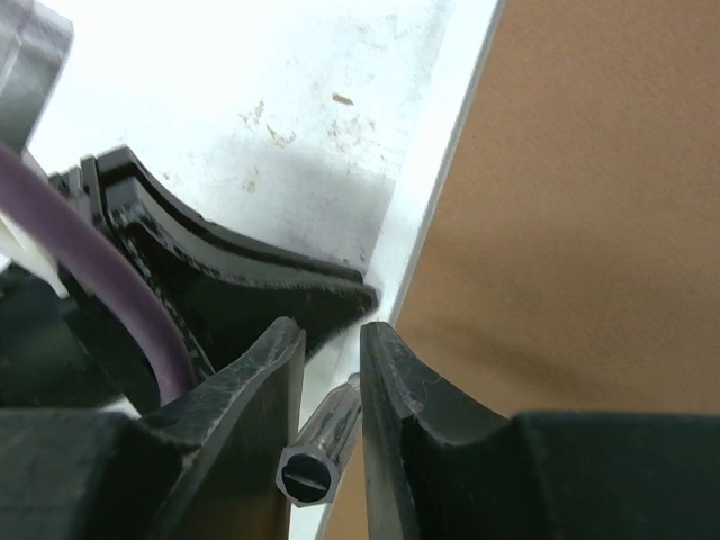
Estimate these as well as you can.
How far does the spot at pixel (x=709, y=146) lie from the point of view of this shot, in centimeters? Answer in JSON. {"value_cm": 18.4}
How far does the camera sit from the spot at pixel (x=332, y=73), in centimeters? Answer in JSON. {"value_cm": 25.6}
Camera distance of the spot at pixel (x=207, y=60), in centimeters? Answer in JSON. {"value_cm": 28.5}
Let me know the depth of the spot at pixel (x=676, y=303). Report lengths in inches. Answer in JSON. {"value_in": 7.5}
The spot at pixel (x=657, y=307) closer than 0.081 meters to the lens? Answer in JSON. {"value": false}
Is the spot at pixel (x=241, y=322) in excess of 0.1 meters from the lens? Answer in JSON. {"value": true}
